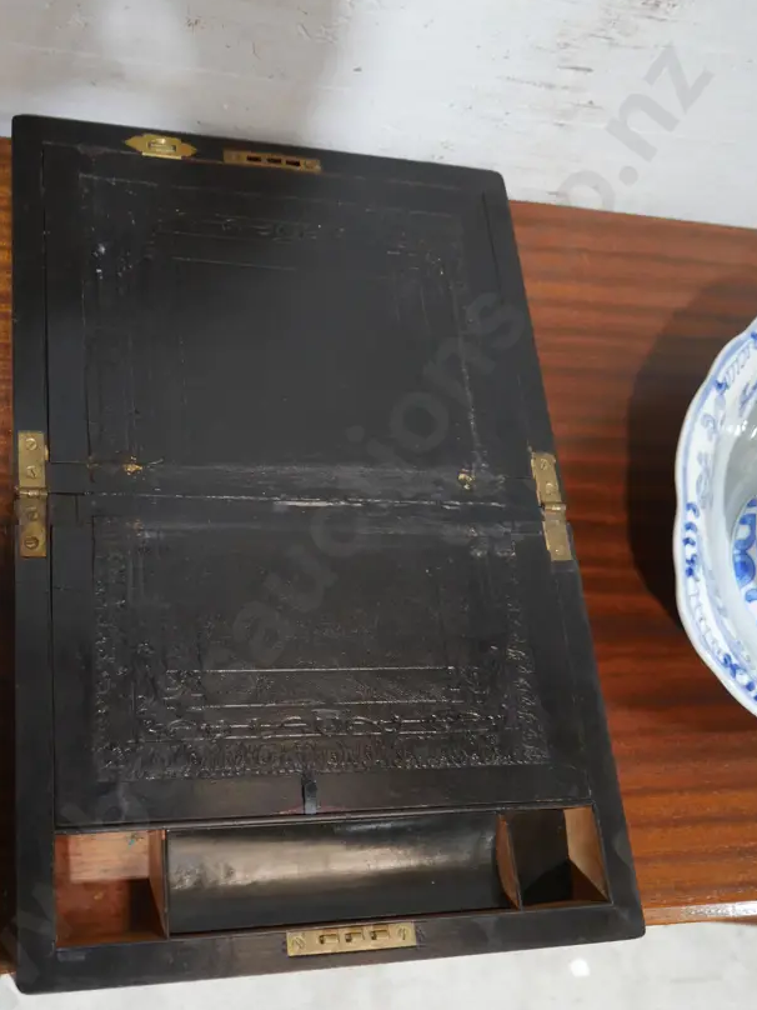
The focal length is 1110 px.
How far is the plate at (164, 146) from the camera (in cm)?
69.0
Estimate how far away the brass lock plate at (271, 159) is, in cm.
70.9
